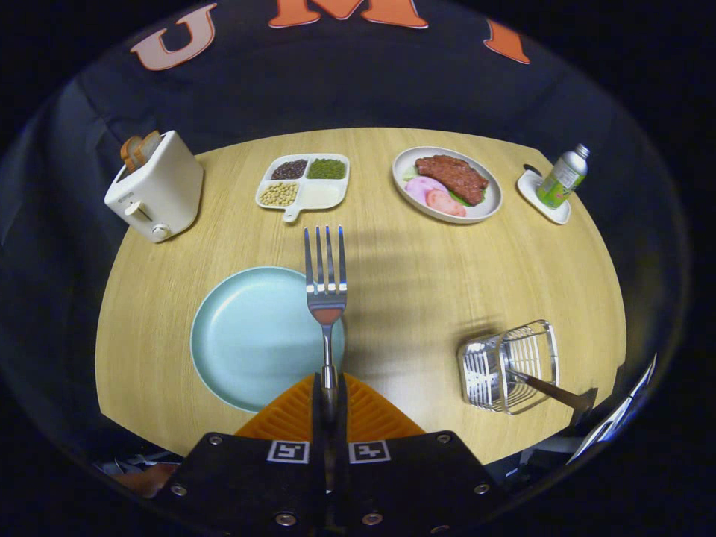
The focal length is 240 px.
Locate the silver fork and estimate the distance from the camera (metres).
column 327, row 300, 0.147 m
Give the pixel coordinates of a round wooden table.
column 414, row 283
What's the distance to the light blue plate from the camera position (metres)?
The camera is 0.284 m from the light blue plate.
the spot at pixel column 207, row 230 further than 0.2 m from cam
yes
At which pixel can you see the white toaster, and how far away, in metres?
column 156, row 190, 0.266 m
Estimate how far from the lens the spot at pixel column 188, row 311 is. Report lengths in metres.
Roughly 0.305 m from the viewpoint.
